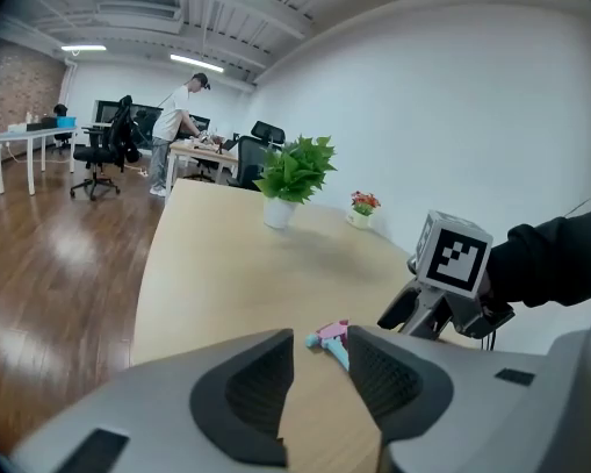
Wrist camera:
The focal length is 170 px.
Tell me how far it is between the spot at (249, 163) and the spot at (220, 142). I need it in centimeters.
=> about 108.1 cm
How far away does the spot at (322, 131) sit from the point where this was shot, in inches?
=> about 92.3 in
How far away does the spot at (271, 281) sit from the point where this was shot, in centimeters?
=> about 51.7 cm
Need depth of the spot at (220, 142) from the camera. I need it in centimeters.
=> about 283.8 cm
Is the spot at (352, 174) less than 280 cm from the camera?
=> yes
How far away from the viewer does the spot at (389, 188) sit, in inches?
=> about 57.7 in
